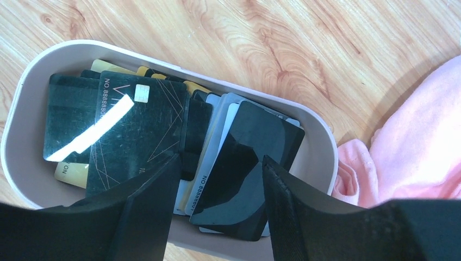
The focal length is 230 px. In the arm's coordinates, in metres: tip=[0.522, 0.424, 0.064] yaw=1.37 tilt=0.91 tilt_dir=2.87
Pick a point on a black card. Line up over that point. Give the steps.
Black card: pixel (229, 212)
Going straight down, the gripper lands at: (218, 159)
Error right in the image ≈ 0.007 m
Error up in the image ≈ -0.035 m
Image right, in the arm's axes = (cos(yaw), sin(yaw)) = (cos(1.37), sin(1.37)) = (0.199, 0.980)
Image up, in the arm's axes = (-sin(yaw), cos(yaw)) = (-0.980, 0.199)
Move = error right × image right + error up × image up = 0.007 × (0.199, 0.980) + (-0.035) × (-0.980, 0.199) = (0.036, 0.000) m
New position = tip + move = (0.522, 0.424) + (0.036, 0.000) = (0.558, 0.424) m
Length of the move = √(0.036² + 0.000²) = 0.036 m
Lined up already (within 0.02 m)? 0.036 ≥ 0.02, so no
